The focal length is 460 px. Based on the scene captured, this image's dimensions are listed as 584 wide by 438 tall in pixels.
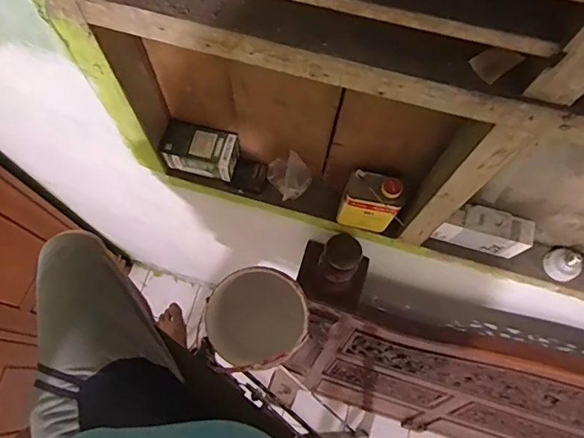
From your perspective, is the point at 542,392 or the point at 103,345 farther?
the point at 542,392

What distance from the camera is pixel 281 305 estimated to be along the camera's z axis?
1.235 metres

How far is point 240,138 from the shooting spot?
40.15 inches

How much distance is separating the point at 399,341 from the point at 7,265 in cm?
128.4

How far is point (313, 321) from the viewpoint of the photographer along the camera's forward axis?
1.278 metres

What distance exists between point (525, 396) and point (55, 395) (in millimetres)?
1366

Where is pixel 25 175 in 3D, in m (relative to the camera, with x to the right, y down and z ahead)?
(-0.862, -0.140, 1.427)

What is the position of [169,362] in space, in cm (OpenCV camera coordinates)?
(-18.3, 21.4, 67.2)

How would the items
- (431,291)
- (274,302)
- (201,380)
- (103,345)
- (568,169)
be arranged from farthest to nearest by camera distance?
(431,291), (274,302), (568,169), (201,380), (103,345)

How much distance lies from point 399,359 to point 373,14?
4.009 feet

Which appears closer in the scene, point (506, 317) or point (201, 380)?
point (201, 380)

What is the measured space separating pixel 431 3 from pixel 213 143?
57.4 centimetres

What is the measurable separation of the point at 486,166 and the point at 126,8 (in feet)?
1.768

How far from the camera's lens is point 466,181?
0.737 meters

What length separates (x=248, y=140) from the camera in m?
1.019

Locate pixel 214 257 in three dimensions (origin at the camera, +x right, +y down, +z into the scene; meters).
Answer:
(-0.276, 0.138, 1.612)

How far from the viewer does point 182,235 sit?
5.197 ft

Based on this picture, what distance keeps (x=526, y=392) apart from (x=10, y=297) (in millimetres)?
1672

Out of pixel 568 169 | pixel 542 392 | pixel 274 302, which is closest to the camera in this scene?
pixel 568 169

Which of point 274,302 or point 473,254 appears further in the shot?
point 274,302

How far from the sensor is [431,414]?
1.870 m

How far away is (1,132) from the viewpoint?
3.990 ft

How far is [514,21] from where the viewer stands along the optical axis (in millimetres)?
535
